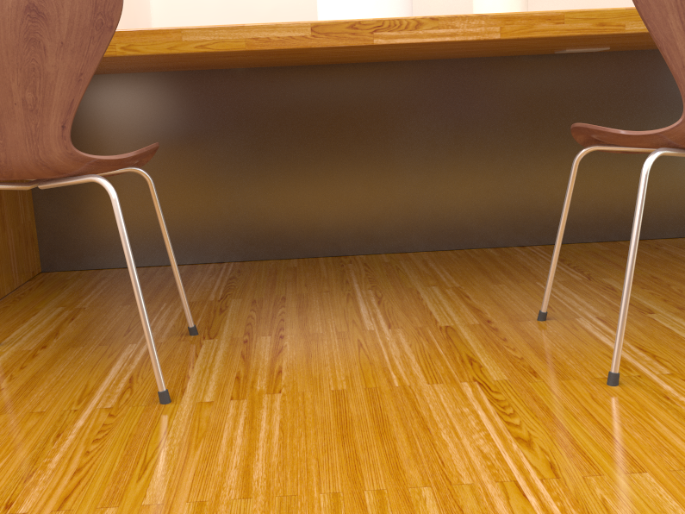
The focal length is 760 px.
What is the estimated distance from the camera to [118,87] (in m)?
2.15

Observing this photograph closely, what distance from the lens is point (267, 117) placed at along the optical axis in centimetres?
219

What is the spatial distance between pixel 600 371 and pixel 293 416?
0.52m

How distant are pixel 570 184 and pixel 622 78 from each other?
36.1 inches

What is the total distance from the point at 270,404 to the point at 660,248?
1.45 m

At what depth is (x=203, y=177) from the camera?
2.21m

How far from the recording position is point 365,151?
222cm

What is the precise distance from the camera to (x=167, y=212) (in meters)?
2.23

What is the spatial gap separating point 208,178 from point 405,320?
2.88 ft

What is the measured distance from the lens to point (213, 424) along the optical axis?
112 centimetres

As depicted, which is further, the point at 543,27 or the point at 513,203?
the point at 513,203

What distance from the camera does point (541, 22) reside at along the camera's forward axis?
4.83ft

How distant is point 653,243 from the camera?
2.27 metres

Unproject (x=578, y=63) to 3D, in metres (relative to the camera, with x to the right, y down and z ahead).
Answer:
(0.68, -0.56, 2.21)

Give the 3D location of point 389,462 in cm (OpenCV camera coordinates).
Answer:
(6, 26, 99)

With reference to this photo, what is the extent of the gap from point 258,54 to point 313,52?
0.12 m

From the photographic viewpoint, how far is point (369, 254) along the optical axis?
229 cm

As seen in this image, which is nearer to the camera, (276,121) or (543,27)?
(543,27)

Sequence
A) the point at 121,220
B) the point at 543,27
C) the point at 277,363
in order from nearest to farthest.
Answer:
the point at 121,220, the point at 277,363, the point at 543,27

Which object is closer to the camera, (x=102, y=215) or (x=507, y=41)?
(x=507, y=41)

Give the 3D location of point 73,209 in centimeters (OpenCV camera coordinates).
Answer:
(-78, -14, 221)

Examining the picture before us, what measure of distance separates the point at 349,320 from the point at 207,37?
0.64m

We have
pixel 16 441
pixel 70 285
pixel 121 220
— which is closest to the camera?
pixel 16 441
